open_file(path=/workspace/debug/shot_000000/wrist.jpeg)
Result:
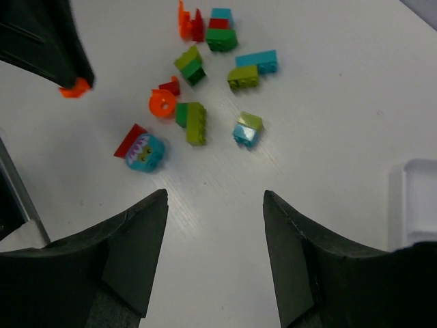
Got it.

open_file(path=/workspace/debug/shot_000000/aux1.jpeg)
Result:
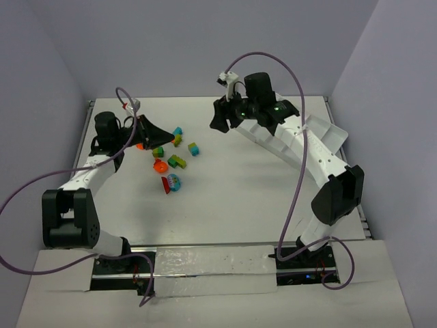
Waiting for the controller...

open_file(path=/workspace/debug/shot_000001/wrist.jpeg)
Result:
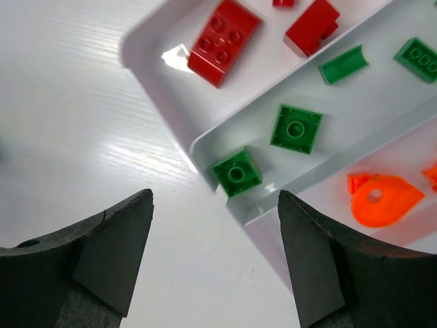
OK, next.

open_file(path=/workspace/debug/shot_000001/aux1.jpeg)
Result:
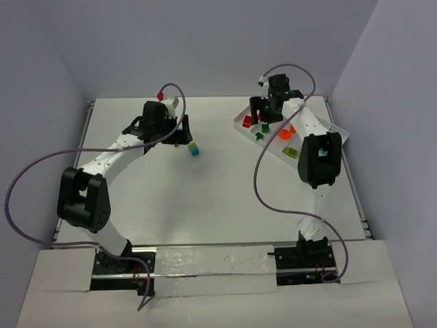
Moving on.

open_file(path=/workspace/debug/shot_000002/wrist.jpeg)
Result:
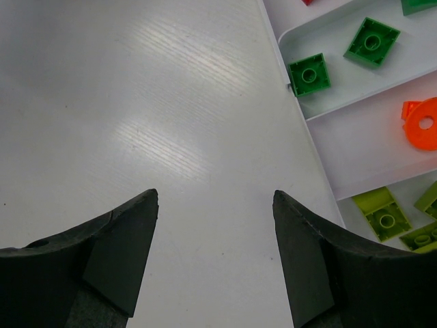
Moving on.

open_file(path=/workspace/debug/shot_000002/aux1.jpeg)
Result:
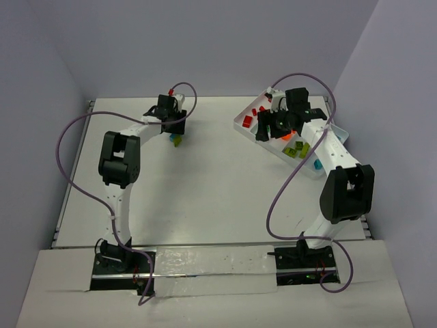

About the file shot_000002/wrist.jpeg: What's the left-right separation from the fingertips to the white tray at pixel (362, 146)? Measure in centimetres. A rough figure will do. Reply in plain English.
Around 14 centimetres right.
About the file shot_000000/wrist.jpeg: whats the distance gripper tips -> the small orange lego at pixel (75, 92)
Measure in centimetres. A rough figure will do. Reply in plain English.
It's 15 centimetres.
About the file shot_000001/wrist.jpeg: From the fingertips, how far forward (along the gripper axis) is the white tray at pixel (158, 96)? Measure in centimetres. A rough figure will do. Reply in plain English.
The white tray at pixel (158, 96) is 10 centimetres ahead.
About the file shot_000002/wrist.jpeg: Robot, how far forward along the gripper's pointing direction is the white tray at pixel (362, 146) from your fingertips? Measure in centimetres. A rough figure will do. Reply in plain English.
About 10 centimetres along the axis.
